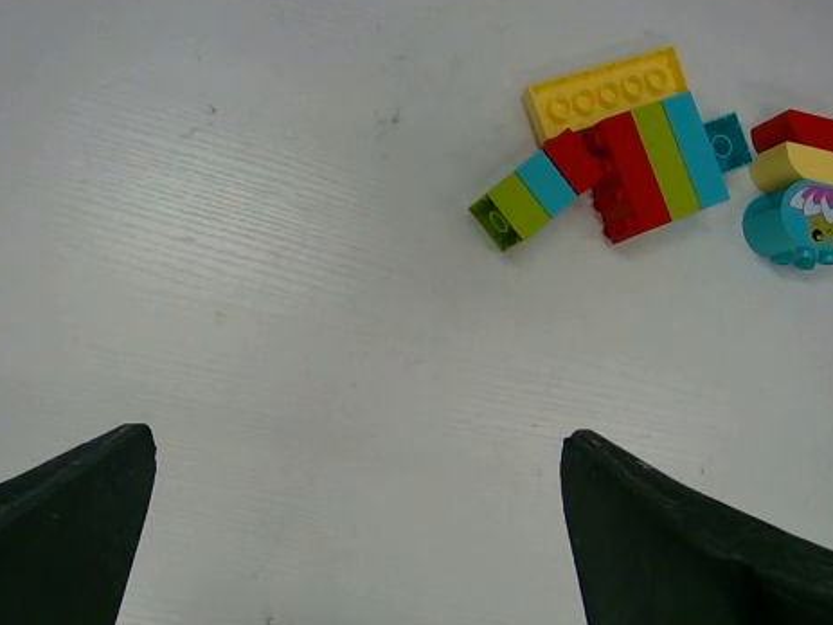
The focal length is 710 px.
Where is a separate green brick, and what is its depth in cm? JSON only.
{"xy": [666, 161], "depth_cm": 36.8}
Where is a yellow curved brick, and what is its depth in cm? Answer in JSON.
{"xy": [790, 163], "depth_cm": 38.5}
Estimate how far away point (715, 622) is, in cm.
8.0
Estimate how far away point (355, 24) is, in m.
0.375
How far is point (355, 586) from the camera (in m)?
0.357
